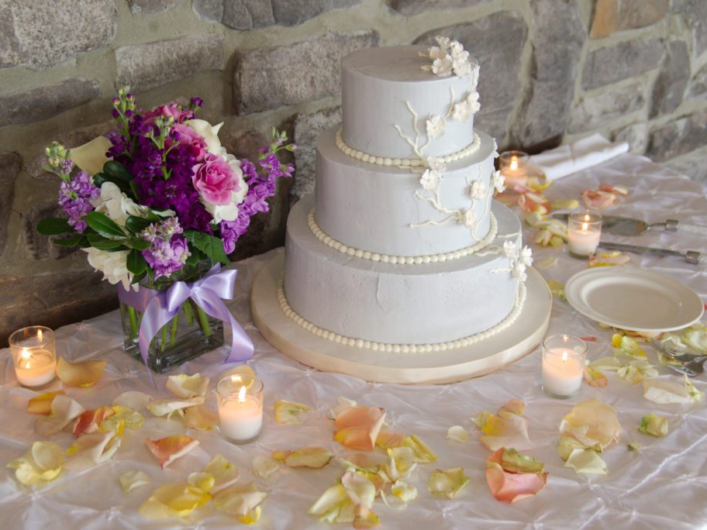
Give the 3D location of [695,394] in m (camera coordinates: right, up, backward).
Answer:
(0.50, -0.19, -1.20)

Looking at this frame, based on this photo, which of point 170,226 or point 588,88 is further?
point 588,88

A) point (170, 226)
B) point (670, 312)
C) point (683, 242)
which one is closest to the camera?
point (170, 226)

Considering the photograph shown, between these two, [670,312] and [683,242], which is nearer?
[670,312]

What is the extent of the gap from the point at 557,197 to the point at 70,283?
3.46 ft

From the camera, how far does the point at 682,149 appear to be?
97.5 inches

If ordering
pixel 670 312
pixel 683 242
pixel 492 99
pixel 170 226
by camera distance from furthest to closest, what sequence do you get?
1. pixel 492 99
2. pixel 683 242
3. pixel 670 312
4. pixel 170 226

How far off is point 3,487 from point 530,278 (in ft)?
3.06

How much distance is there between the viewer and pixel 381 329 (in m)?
1.26

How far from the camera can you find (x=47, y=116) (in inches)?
50.7

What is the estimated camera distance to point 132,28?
1335 millimetres

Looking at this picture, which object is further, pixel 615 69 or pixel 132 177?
pixel 615 69

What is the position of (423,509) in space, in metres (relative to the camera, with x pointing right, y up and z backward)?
(0.09, -0.30, -1.00)

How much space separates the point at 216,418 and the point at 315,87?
734 millimetres

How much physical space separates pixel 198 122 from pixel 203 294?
259mm

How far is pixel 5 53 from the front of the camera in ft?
3.96

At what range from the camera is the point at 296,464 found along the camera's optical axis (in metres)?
1.06

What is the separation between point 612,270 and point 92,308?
96 centimetres

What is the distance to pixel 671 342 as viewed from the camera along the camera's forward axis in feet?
4.33

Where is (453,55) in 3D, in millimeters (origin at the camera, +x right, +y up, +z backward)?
(145, 302, -1170)

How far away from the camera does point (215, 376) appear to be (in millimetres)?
1254

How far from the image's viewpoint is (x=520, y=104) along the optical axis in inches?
79.6

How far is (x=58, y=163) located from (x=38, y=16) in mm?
281
